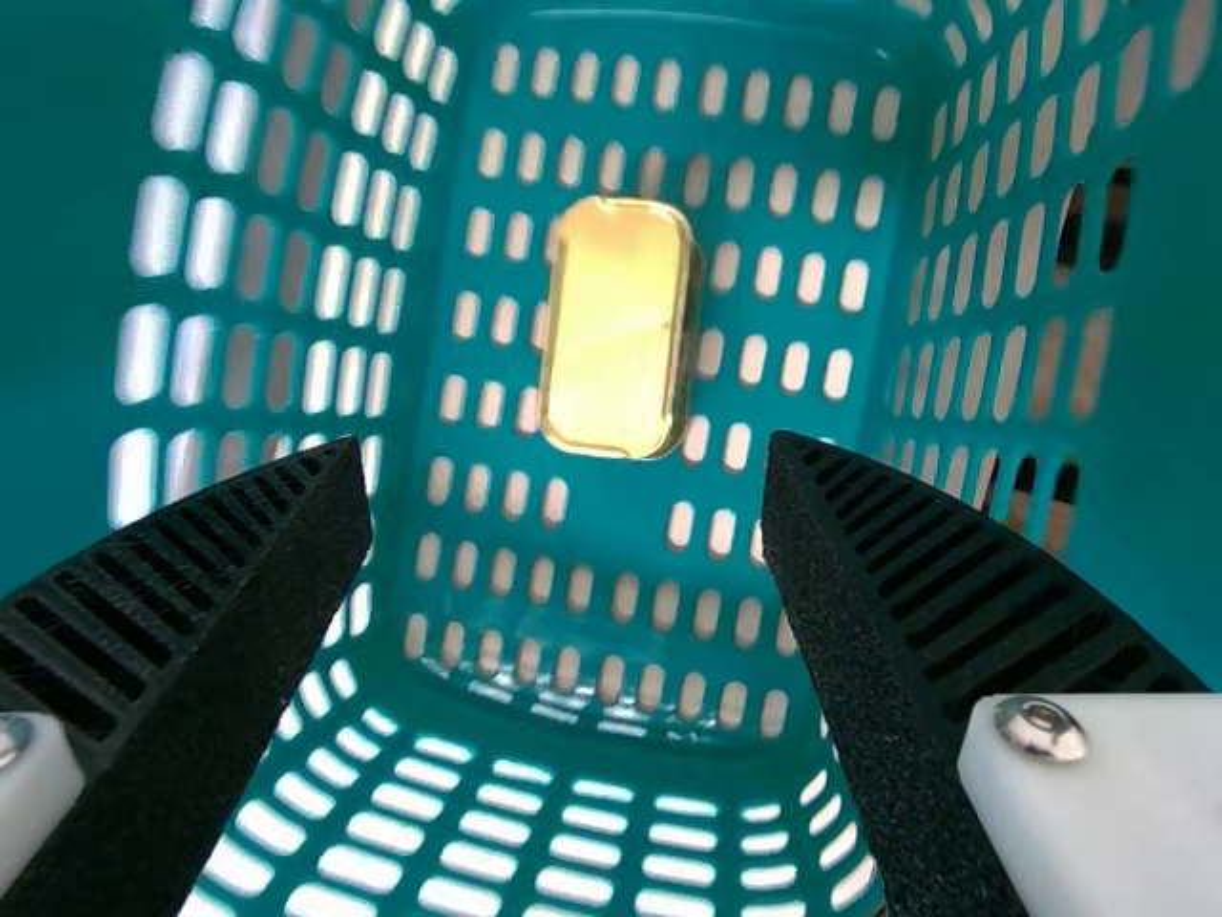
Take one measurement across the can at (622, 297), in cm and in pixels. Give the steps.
Physical span ≈ 9.7 cm
Edges: (610, 458), (631, 197)
Apparent span = √((631 - 610)² + (458 - 197)²) = 262 px
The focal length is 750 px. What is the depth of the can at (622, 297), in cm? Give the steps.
Depth = focal length · physical span / apparent span = 750 · 9.7 / 262 = 27.8 cm
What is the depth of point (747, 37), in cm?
31.5
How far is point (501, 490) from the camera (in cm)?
33.6
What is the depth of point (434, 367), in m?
0.338
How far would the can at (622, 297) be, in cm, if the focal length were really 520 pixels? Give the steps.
Depth = focal length · physical span / apparent span = 520 · 9.7 / 262 = 19.3 cm
